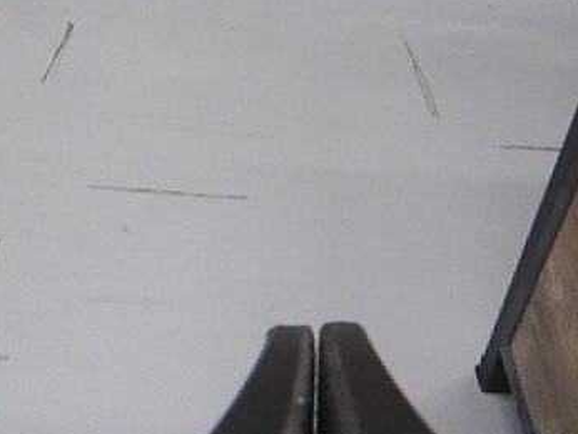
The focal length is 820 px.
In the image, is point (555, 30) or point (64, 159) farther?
point (555, 30)

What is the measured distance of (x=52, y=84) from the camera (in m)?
1.840

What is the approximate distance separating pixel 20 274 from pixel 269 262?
0.414 meters

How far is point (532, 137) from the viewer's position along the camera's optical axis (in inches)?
73.54

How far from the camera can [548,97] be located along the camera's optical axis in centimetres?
201.8

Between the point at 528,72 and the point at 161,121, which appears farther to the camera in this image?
the point at 528,72

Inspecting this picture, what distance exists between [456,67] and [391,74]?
19.0 cm

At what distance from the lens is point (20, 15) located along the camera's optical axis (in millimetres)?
2068

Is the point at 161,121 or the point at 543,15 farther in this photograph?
the point at 543,15

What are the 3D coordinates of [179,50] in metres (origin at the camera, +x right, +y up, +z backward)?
(-0.269, 0.408, -2.014)

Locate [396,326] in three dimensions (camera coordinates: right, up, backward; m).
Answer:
(0.178, -0.181, -1.372)

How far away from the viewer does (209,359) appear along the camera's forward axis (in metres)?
1.281

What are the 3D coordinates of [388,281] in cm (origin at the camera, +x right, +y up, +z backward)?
(17.4, -11.3, -145.0)

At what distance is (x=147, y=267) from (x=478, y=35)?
4.163ft

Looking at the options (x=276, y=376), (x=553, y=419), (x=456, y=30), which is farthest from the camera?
(x=456, y=30)

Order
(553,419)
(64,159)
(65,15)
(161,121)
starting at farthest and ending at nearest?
(65,15) > (161,121) > (64,159) > (553,419)

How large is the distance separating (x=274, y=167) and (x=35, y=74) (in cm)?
61.0

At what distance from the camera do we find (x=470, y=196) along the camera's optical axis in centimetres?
167.1

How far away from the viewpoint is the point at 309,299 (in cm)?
140.0

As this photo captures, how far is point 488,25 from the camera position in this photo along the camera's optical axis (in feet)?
7.557

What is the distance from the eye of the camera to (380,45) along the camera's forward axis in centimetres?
213.6

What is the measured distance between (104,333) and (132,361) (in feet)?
0.242

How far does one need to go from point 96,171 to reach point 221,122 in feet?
1.014
